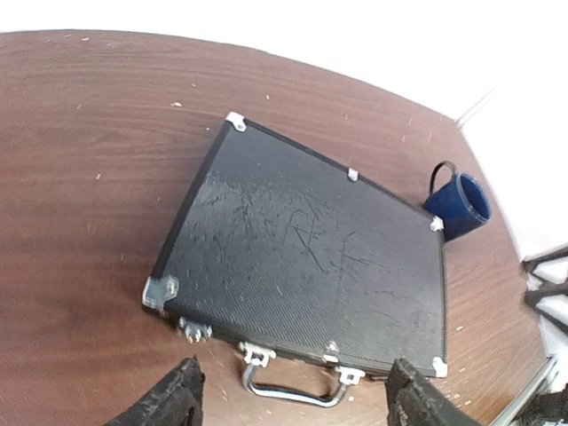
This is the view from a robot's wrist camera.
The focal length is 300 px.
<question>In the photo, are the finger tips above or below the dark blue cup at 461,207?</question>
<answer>The finger tips appear below the dark blue cup at 461,207 in the photo.</answer>
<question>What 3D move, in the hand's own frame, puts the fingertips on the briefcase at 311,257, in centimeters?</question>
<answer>The hand-frame displacement from the fingertips to the briefcase at 311,257 is 1.4 cm right, 4.5 cm down and 15.5 cm forward.</answer>
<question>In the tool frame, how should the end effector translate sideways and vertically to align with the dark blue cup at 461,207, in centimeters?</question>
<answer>Move the gripper 24.4 cm right and 5.4 cm down.</answer>
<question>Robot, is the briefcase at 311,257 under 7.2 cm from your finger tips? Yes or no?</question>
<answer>No.</answer>
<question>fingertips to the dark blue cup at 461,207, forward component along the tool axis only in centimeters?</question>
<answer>30.3 cm along the approach axis.</answer>
